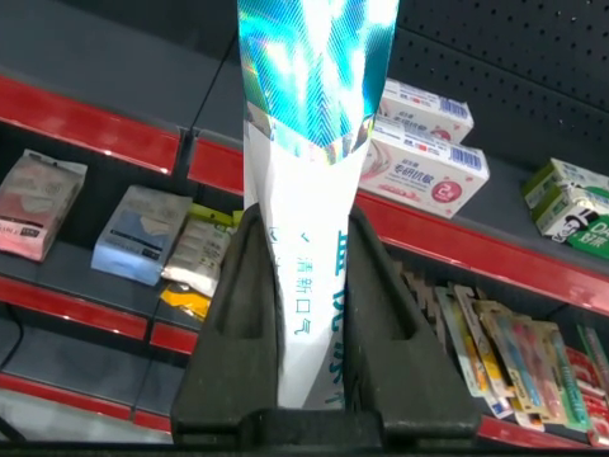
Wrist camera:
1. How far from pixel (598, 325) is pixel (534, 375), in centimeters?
Close to 28.9 centimeters.
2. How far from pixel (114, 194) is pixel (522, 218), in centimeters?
Close to 71.3 centimeters.
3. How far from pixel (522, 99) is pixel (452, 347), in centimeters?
Close to 47.3 centimeters.
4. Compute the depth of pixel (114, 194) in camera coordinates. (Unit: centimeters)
Approximately 82.1 centimeters.
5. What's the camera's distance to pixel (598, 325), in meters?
It's 1.055 meters away.
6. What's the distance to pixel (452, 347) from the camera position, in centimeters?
I'd say 86.0 centimeters.
